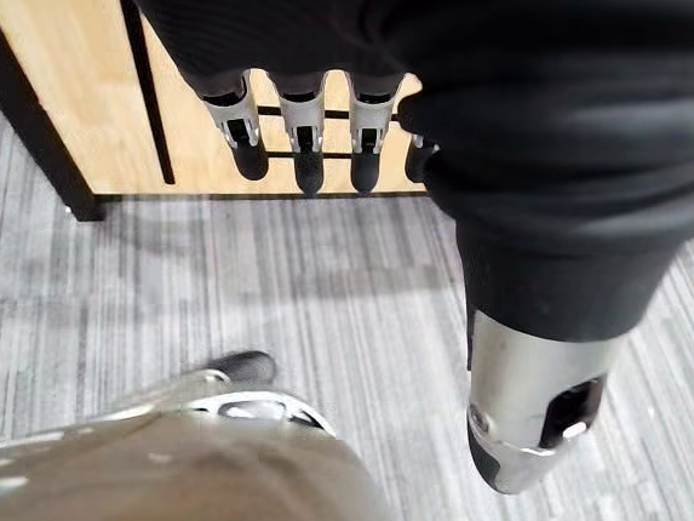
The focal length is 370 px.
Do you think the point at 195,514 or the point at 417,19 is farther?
the point at 195,514

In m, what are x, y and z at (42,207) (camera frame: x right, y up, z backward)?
(-0.473, 0.082, -0.572)

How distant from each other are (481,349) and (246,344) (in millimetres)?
541

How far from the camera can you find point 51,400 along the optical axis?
1.601 ft

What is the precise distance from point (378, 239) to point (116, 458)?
0.588 meters

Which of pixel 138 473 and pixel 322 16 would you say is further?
pixel 138 473

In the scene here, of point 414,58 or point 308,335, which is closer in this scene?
point 414,58

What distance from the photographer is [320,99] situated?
151mm

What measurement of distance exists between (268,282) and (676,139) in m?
0.594

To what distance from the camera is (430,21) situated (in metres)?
0.052

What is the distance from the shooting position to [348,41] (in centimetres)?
7.2

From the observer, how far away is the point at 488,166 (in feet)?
0.175

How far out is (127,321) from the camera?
1.780 ft

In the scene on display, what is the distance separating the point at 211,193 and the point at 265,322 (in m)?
0.237

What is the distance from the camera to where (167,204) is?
0.617m

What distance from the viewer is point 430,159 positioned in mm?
66

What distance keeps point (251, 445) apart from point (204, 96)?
0.137 metres

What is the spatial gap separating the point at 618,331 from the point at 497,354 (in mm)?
19

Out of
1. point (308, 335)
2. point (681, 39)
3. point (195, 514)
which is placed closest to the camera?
point (681, 39)

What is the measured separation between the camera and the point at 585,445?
644 millimetres

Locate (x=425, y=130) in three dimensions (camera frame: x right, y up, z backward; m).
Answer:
(0.013, 0.021, -0.061)

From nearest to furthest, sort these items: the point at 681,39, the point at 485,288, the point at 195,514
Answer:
1. the point at 681,39
2. the point at 485,288
3. the point at 195,514

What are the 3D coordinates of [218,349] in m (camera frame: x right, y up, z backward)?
(-0.197, -0.137, -0.556)
